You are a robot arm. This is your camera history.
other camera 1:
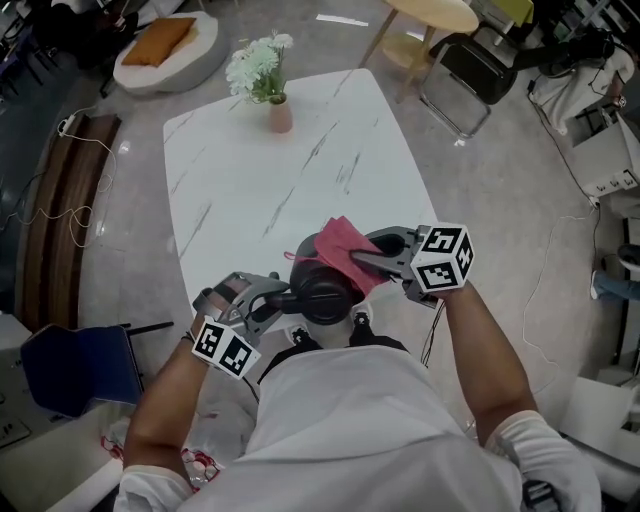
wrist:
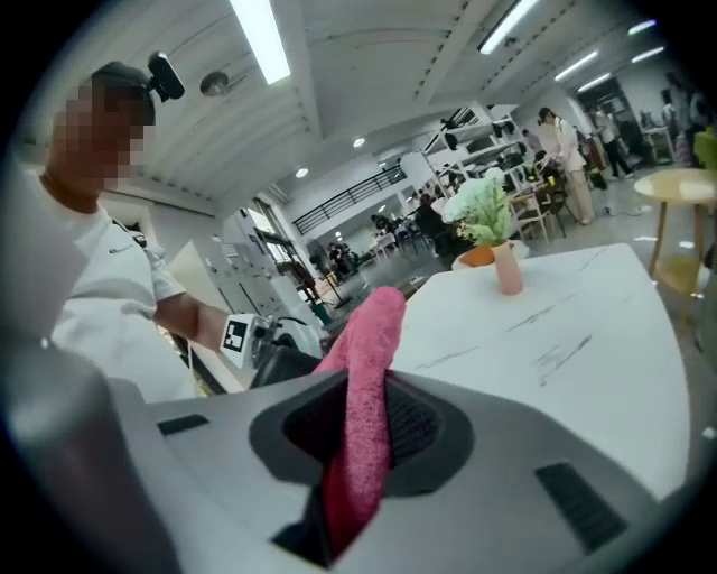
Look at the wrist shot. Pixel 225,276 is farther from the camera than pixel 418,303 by 64 centimeters.
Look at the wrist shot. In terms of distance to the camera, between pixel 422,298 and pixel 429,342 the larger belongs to pixel 422,298.
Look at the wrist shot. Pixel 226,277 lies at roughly 124 centimeters from the camera.
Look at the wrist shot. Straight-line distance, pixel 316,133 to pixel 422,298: 267 centimeters.
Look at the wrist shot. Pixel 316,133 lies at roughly 188 centimeters from the camera.
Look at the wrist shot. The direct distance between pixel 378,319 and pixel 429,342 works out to 33 centimeters.
